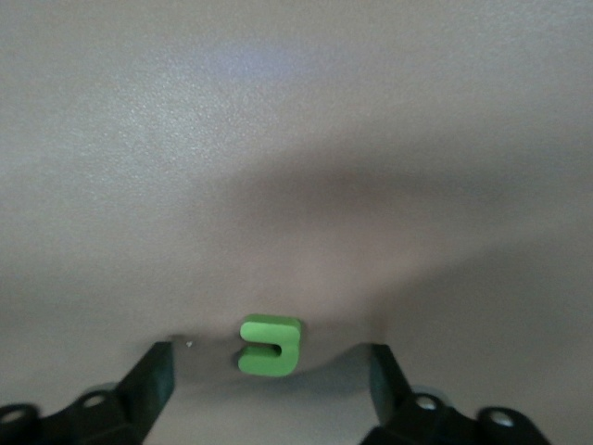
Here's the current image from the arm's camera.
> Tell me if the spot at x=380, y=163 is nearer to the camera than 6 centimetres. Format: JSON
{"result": false}
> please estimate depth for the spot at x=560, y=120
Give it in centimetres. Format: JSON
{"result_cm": 13.3}
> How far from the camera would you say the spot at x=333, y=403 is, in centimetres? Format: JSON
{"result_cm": 15.8}
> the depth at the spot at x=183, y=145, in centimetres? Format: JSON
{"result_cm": 13.9}
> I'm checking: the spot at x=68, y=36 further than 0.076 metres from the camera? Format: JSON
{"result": true}
